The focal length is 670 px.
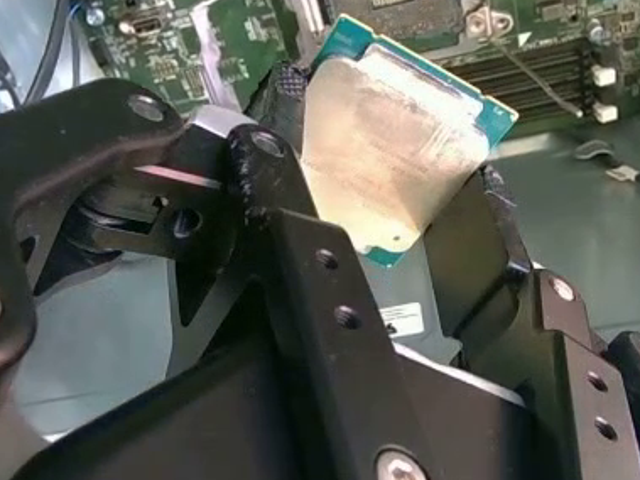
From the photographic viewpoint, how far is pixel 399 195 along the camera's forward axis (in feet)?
0.496

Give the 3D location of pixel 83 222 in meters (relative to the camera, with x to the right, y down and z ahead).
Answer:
(-0.035, -0.003, 0.100)

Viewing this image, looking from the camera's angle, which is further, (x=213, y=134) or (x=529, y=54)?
(x=529, y=54)

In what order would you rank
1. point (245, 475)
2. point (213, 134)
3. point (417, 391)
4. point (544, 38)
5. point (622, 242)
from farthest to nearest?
point (544, 38) > point (622, 242) > point (213, 134) > point (417, 391) > point (245, 475)

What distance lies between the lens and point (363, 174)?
14.8 cm

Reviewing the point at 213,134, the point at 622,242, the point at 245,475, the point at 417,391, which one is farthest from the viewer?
the point at 622,242

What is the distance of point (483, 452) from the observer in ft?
0.267

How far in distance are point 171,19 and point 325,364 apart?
268 mm

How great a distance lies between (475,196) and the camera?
14.4 centimetres

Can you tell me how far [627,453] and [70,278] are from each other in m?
0.077

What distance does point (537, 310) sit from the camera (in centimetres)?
11.1

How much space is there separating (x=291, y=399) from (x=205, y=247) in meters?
0.044

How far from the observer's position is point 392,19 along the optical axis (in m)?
0.296

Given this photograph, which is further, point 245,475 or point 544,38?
point 544,38

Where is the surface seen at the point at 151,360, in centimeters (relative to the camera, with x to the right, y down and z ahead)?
(-6.9, 4.9, 28.1)

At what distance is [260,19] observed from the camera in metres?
0.302

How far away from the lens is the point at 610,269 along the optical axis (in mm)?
262

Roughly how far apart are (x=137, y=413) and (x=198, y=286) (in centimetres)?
4.3

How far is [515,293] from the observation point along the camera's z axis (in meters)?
0.121

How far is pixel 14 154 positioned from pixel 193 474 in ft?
0.145

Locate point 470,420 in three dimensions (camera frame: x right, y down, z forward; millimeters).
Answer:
(19, 22, 85)
